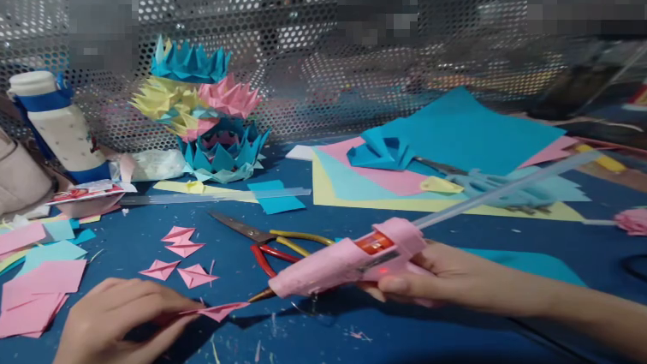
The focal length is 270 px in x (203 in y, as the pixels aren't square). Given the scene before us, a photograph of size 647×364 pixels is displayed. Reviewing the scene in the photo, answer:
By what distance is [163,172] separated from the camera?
40.6cm

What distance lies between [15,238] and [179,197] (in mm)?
239

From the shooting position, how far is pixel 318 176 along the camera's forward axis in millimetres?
482

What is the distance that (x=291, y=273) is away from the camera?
0.593ft

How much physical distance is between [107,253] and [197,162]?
22.9cm

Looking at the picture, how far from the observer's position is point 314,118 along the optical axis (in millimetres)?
677

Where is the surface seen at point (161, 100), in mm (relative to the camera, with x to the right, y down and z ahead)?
(-220, -161, 350)

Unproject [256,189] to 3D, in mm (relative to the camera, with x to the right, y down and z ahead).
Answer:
(-98, 12, 423)

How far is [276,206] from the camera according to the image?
38.6cm

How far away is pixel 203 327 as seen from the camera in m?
0.202

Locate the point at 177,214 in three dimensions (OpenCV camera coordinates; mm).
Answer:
(-197, 56, 338)

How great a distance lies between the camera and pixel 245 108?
1.358ft

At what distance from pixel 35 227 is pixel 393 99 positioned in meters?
0.833

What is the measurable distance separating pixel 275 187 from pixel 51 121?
1.189ft

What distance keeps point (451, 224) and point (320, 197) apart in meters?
0.153

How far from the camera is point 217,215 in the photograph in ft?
1.136

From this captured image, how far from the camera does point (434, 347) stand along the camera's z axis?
0.246 m
